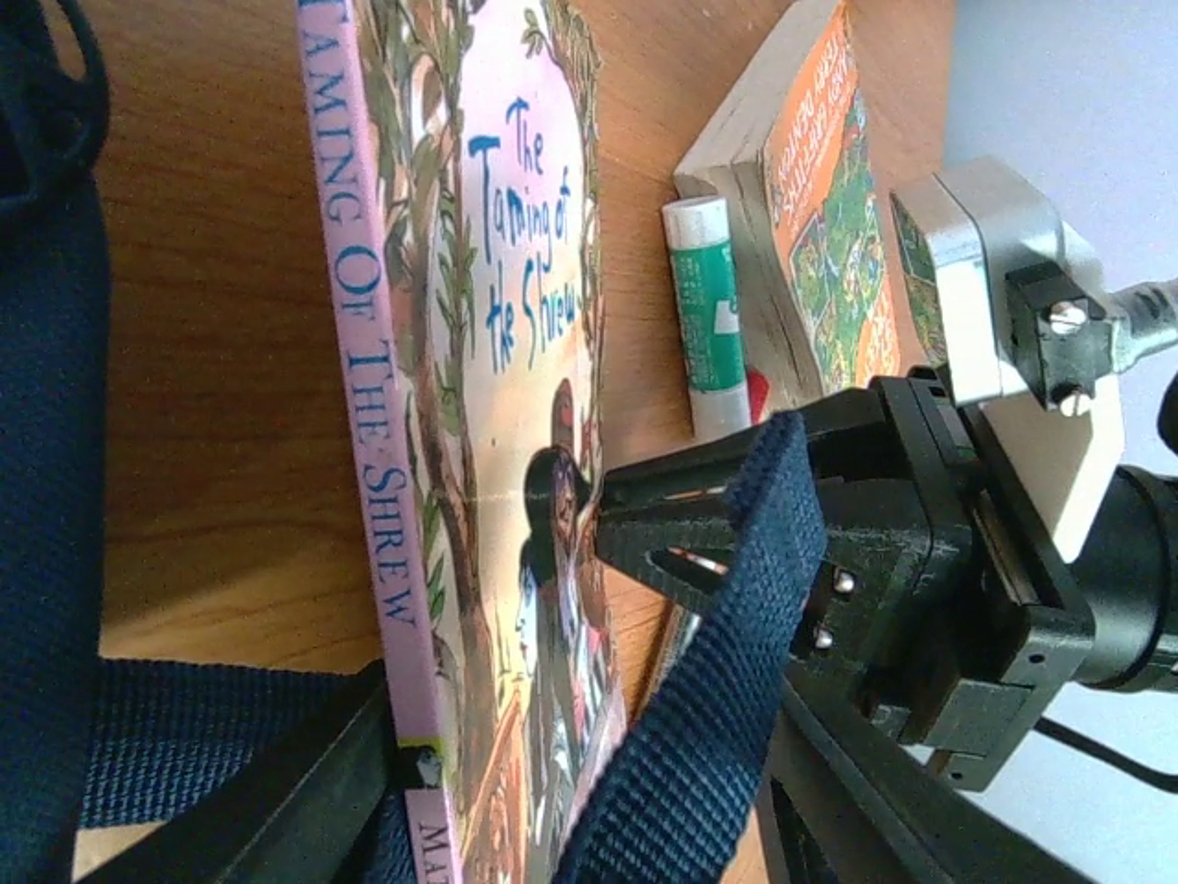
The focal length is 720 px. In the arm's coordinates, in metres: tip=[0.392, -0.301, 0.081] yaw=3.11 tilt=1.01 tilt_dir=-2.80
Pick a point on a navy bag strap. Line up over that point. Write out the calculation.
Navy bag strap: pixel (737, 628)
Spot straight below the gripper: (507, 679)
Error right in the picture ~ 0.001 m
Error up in the picture ~ 0.015 m
Picture right, in the arm's axes = (cos(yaw), sin(yaw)) = (cos(3.11), sin(3.11)) = (-1.000, 0.032)
Picture up, in the arm's axes = (-sin(yaw), cos(yaw)) = (-0.032, -1.000)
Move = error right * picture right + error up * picture up = 0.001 * (-1.000, 0.032) + 0.015 * (-0.032, -1.000) = (-0.001, -0.015) m
New position = tip + move = (0.392, -0.301) + (-0.001, -0.015) = (0.391, -0.316) m
Distance to move = sqrt((-0.001)**2 + (-0.015)**2) = 0.015 m
Already lined up (within 0.02 m)? 0.015 < 0.02, so yes
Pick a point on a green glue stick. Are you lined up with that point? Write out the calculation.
Green glue stick: pixel (709, 304)
Spot straight below the gripper: (507, 679)
Error right in the picture ~ 0.138 m
Error up in the picture ~ 0.062 m
Picture right, in the arm's axes = (cos(yaw), sin(yaw)) = (cos(3.11), sin(3.11)) = (-1.000, 0.032)
Picture up, in the arm's axes = (-sin(yaw), cos(yaw)) = (-0.032, -1.000)
Move = error right * picture right + error up * picture up = 0.138 * (-1.000, 0.032) + 0.062 * (-0.032, -1.000) = (-0.140, -0.058) m
New position = tip + move = (0.392, -0.301) + (-0.140, -0.058) = (0.252, -0.359) m
Distance to move = sqrt((-0.140)**2 + (-0.058)**2) = 0.152 m
Lined up (within 0.02 m)? 0.152 >= 0.02, so no
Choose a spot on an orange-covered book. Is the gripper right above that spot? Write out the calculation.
Orange-covered book: pixel (829, 203)
Spot straight below the gripper: (507, 679)
Error right in the picture ~ 0.223 m
Error up in the picture ~ 0.107 m
Picture right, in the arm's axes = (cos(yaw), sin(yaw)) = (cos(3.11), sin(3.11)) = (-1.000, 0.032)
Picture up, in the arm's axes = (-sin(yaw), cos(yaw)) = (-0.032, -1.000)
Move = error right * picture right + error up * picture up = 0.223 * (-1.000, 0.032) + 0.107 * (-0.032, -1.000) = (-0.226, -0.100) m
New position = tip + move = (0.392, -0.301) + (-0.226, -0.100) = (0.166, -0.401) m
Distance to move = sqrt((-0.226)**2 + (-0.100)**2) = 0.247 m
Lined up (within 0.02 m)? 0.247 >= 0.02, so no
